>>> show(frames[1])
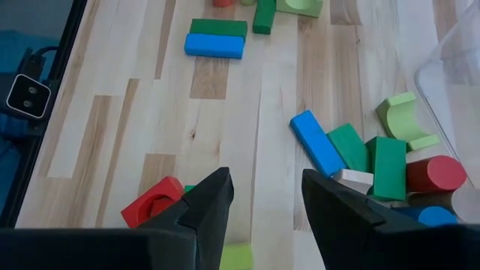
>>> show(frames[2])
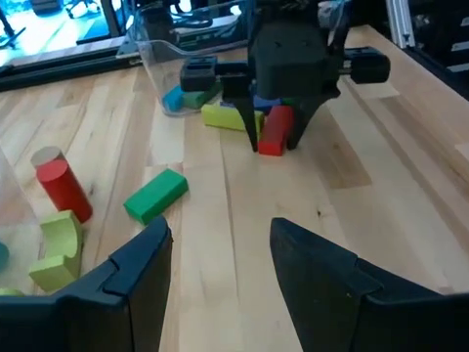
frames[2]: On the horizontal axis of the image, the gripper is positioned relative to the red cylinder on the right.
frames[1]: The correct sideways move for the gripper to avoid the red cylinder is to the left.
